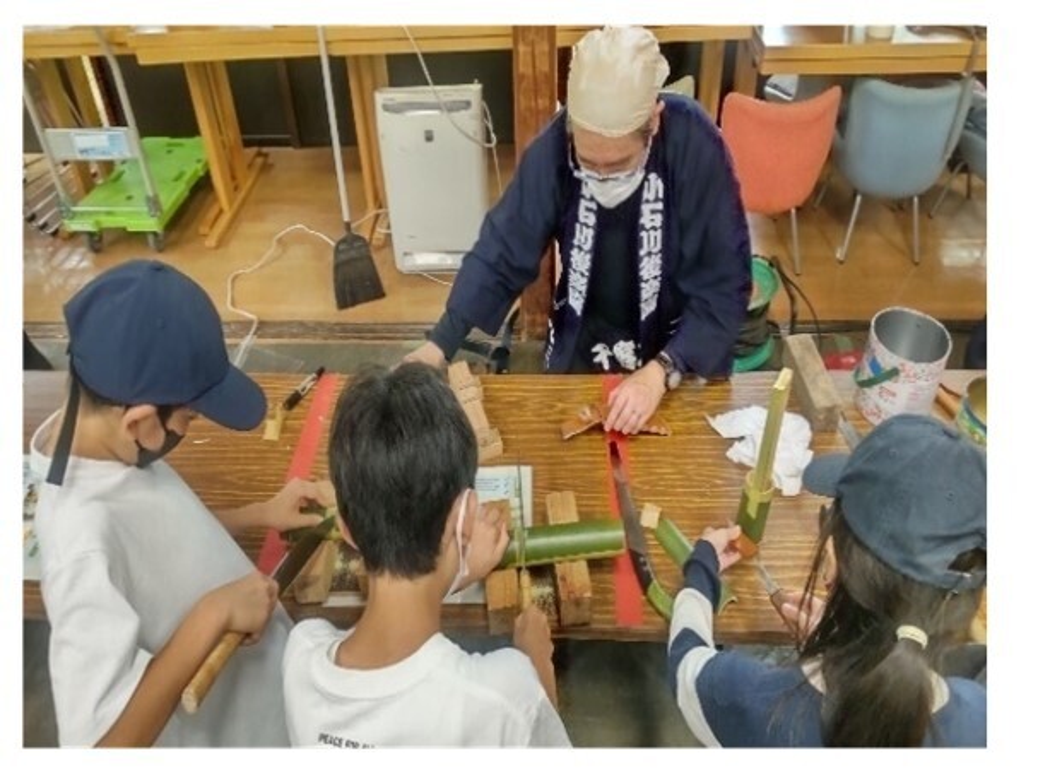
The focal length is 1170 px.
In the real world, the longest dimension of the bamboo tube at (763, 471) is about 0.9 feet.
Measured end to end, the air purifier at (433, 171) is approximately 1.7 feet.
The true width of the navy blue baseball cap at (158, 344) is 0.6 feet.
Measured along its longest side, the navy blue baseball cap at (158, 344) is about 0.9 feet.
